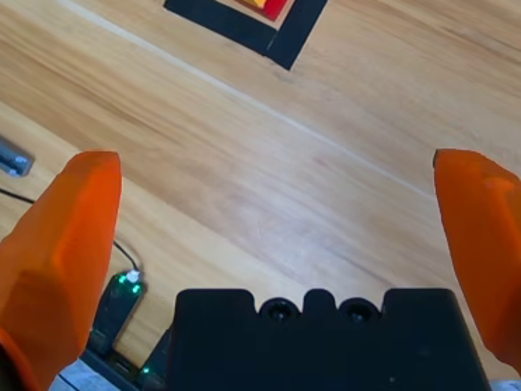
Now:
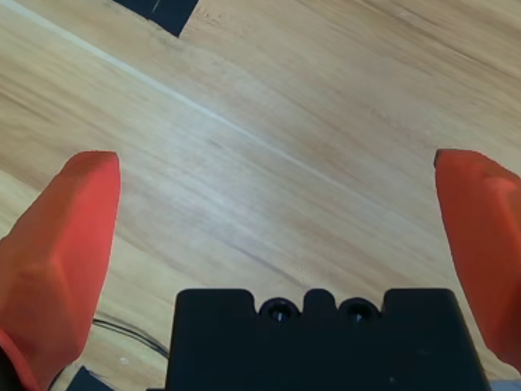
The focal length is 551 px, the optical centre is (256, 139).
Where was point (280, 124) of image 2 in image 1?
[380, 144]
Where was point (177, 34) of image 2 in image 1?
[288, 68]
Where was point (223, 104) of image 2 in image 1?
[329, 127]
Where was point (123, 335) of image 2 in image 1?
hidden
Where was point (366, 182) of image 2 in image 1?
hidden
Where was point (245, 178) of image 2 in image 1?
[349, 193]
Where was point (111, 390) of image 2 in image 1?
hidden
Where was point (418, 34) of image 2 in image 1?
[506, 61]
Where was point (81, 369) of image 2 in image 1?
hidden
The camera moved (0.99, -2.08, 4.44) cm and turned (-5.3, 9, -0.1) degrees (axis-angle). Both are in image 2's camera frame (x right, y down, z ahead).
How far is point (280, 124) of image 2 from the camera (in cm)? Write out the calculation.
Match in image 1: (380, 144)
Lens distortion: small
Without the rotation = (380, 144) rotated by (5.3, -9, 0.1) degrees = (292, 93)
Disparity in y = 93 - 124 = -31 px
Pixels from centre = 93 - 139 = -46 px
Depth = (focal length * move down - pixels from centre * move ahead) / disparity = (551 * (-2.08) - (-46) * 4.44) / (-31) = (-1146.08 - (-204.24)) / (-31) = -941.84 / (-31) = 30.4 cm
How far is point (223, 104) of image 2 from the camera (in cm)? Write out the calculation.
Match in image 1: (329, 127)
Lens distortion: small
Without the rotation = (329, 127) rotated by (5.3, -9, 0.1) degrees = (242, 76)
Disparity in y = 76 - 104 = -28 px
Pixels from centre = 76 - 139 = -63 px
Depth = (focal length * move down - pixels from centre * move ahead) / disparity = (551 * (-2.08) - (-63) * 4.44) / (-28) = (-1146.08 - (-279.72)) / (-28) = -866.36 / (-28) = 30.9 cm
